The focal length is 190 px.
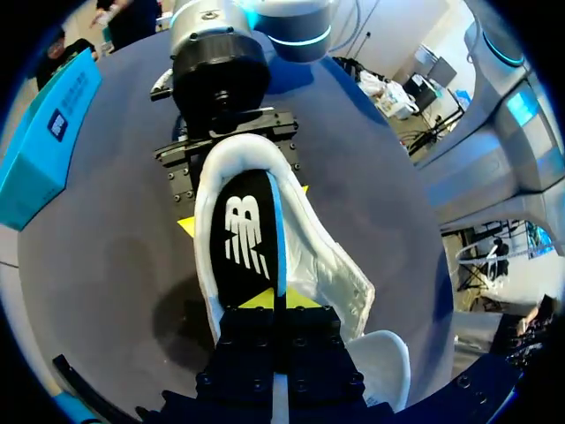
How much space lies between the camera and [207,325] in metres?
0.163

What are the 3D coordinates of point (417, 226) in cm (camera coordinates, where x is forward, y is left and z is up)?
(25.6, -23.1, -1.7)

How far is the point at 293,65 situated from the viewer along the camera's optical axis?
1.031 feet

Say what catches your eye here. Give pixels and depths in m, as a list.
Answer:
- black insole (243, 239): 0.112 m

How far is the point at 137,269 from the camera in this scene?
16.0 cm

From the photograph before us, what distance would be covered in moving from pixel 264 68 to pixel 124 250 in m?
0.231

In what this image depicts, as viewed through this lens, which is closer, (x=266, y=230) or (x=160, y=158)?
(x=266, y=230)

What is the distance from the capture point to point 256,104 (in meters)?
0.133

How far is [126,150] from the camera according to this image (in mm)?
192

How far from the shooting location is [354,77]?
5.032 ft

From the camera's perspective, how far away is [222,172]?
0.103m

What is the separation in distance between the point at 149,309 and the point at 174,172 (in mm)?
153

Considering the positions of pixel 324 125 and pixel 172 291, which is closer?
pixel 172 291

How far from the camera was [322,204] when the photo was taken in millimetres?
228

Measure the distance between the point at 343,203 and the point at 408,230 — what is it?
0.129m

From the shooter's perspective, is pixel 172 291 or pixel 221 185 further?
pixel 172 291

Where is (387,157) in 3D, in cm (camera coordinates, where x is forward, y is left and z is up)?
(28.2, -18.9, 10.4)

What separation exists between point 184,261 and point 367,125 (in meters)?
0.366
